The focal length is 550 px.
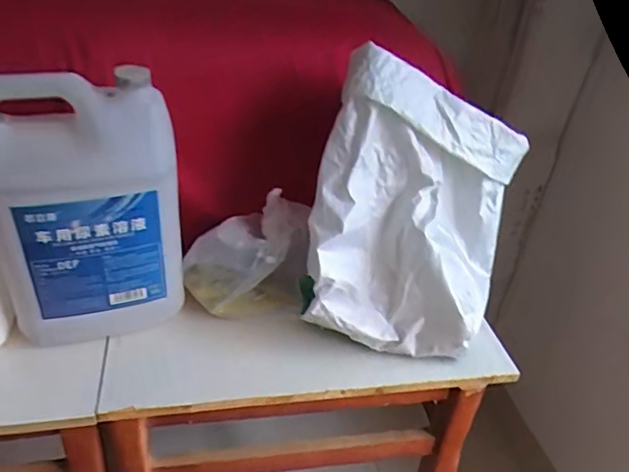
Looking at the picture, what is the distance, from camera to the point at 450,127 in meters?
0.77

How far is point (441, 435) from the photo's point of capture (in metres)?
0.85

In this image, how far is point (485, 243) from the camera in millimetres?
864

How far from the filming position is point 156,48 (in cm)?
58.8

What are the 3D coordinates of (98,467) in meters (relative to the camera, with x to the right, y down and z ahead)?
(-0.300, 0.323, 0.759)

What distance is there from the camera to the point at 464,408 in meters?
0.80

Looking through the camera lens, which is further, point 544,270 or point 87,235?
point 544,270

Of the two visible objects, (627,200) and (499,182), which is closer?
(499,182)

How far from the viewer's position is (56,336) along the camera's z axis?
29.56 inches

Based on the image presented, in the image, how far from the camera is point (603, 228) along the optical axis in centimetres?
149.0

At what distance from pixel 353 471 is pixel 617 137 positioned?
3.331 ft

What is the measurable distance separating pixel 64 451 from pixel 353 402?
1.310ft

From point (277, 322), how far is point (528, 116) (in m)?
0.85

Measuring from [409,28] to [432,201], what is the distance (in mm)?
440

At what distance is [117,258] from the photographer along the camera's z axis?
697 mm

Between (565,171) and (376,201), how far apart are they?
2.677ft

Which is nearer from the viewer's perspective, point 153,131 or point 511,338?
point 153,131

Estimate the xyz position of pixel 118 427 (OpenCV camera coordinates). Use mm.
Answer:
(-254, 247, 706)

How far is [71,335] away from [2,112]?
0.31 meters

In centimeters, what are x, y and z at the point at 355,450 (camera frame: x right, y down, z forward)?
(6.5, 34.0, 86.7)

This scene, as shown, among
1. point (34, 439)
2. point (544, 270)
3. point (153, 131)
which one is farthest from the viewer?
point (544, 270)

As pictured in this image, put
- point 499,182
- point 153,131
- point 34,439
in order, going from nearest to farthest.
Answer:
point 153,131 → point 34,439 → point 499,182

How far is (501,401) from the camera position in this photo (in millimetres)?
1294
